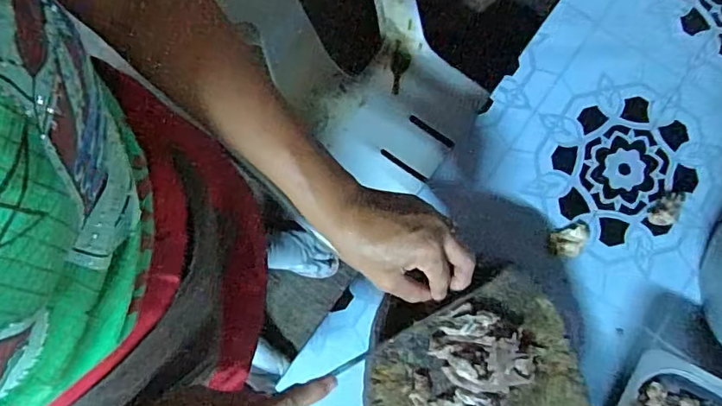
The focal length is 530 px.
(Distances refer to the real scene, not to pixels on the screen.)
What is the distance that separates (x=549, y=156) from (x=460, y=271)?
203mm

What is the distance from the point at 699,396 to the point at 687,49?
36.7 cm

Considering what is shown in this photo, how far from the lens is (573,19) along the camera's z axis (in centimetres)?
59.6

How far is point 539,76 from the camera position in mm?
581

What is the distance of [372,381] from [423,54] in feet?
2.027

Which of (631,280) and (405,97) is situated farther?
(405,97)

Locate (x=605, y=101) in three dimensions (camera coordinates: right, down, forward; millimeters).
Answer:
(268, -111, 575)

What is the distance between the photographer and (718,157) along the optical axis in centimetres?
56.3

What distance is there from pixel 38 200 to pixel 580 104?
21.46 inches

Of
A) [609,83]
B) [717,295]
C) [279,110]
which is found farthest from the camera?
[609,83]

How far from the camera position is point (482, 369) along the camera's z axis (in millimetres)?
438

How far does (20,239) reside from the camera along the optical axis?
0.166 m

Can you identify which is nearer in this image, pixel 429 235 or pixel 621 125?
pixel 429 235

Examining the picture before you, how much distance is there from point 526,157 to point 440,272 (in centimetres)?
21.5

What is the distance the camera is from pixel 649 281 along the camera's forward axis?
534mm

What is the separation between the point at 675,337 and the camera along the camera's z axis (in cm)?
52.2

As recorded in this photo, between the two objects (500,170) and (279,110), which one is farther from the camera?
(500,170)

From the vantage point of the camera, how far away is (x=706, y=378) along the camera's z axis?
0.456 m

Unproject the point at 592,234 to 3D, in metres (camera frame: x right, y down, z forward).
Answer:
(0.240, 0.033, 0.544)

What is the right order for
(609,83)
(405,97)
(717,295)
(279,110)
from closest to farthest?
(279,110)
(717,295)
(609,83)
(405,97)

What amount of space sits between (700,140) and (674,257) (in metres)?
0.134

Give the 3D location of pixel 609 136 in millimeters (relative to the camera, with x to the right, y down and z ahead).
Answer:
(268, -72, 568)

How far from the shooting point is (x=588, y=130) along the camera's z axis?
22.40 inches
